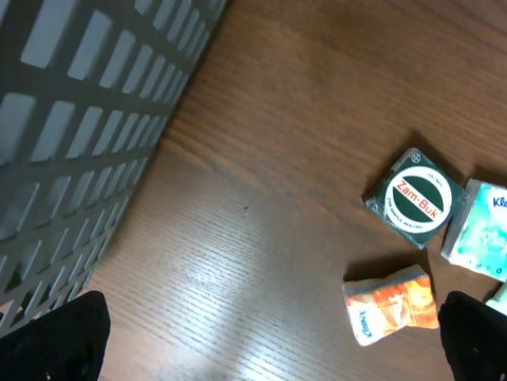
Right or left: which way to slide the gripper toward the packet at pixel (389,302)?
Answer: right
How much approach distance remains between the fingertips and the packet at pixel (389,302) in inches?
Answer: 5.8in
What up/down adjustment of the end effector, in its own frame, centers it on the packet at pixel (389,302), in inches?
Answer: down 5.5in
